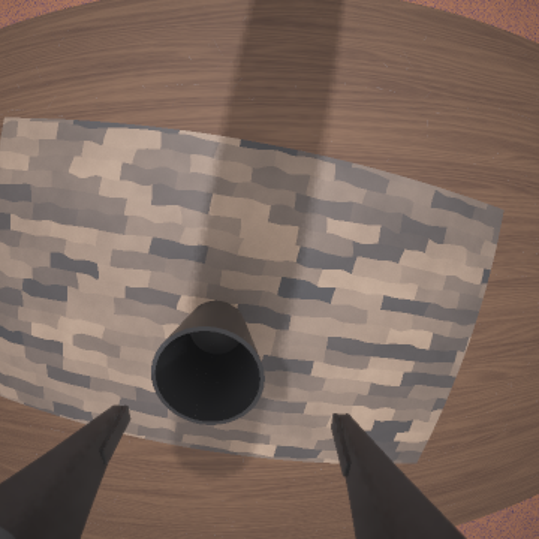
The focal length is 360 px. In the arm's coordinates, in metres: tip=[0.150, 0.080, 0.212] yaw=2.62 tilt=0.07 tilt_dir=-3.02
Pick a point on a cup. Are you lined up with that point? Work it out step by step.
Cup: at (208, 367)
Spot straight below the gripper: (236, 280)
Error right in the picture: about -0.024 m
Error up in the picture: about -0.070 m
Picture right, in the arm's axes = (cos(yaw), sin(yaw)) = (cos(2.62), sin(2.62)) = (-0.867, 0.498)
Picture up, in the arm's axes = (-sin(yaw), cos(yaw)) = (-0.498, -0.867)
Move = error right * picture right + error up * picture up = -0.024 * (-0.867, 0.498) + (-0.070) * (-0.498, -0.867) = (0.056, 0.049) m
Target = tip + move = (0.150, 0.080) + (0.056, 0.049) = (0.206, 0.129) m
Length of the move = sqrt(0.056^2 + 0.049^2) = 0.074 m
Lined up (within 0.02 m)? 0.074 >= 0.02, so no
